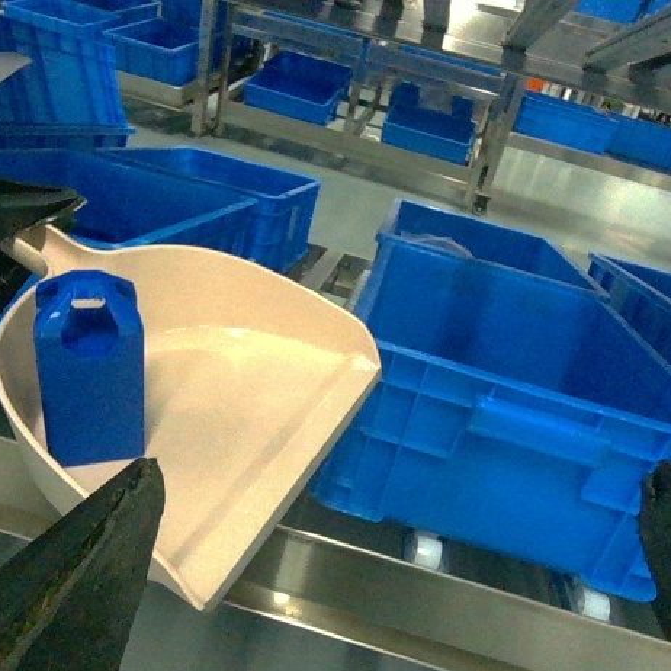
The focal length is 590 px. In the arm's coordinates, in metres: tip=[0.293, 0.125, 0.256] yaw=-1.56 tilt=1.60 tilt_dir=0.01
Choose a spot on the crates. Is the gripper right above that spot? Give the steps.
Crates: at (516, 394)
Going straight down, the gripper lands: below the image
Gap right in the image ≈ 0.158 m
Gap up in the image ≈ 0.298 m
Image right, in the arm's axes = (cos(yaw), sin(yaw)) = (cos(-1.56), sin(-1.56)) = (0.011, -1.000)
Image up, in the arm's axes = (-sin(yaw), cos(yaw)) = (1.000, 0.011)
Move = gap right * image right + gap up * image up = 0.158 * (0.011, -1.000) + 0.298 * (1.000, 0.011) = (0.300, -0.155) m
Goal = tip + move = (0.293, 0.125) + (0.300, -0.155) = (0.593, -0.030) m
Distance to move = sqrt(0.300^2 + (-0.155)^2) = 0.338 m
Lined up (within 0.02 m)? 0.338 >= 0.02, so no
